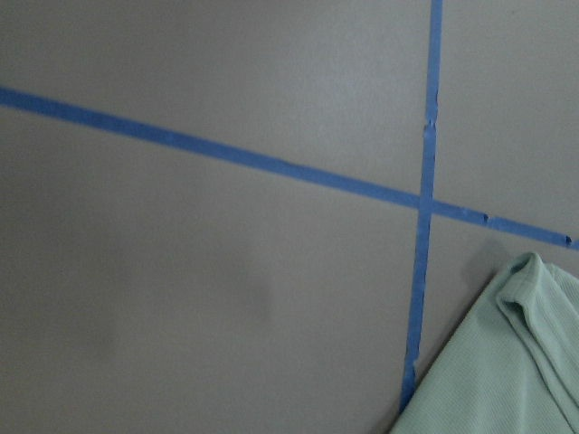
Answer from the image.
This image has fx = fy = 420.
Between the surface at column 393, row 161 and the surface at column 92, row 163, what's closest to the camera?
the surface at column 92, row 163
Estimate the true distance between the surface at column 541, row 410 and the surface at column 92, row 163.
32.0 cm
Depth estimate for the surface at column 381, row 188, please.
28.3 cm
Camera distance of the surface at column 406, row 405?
25.4 cm
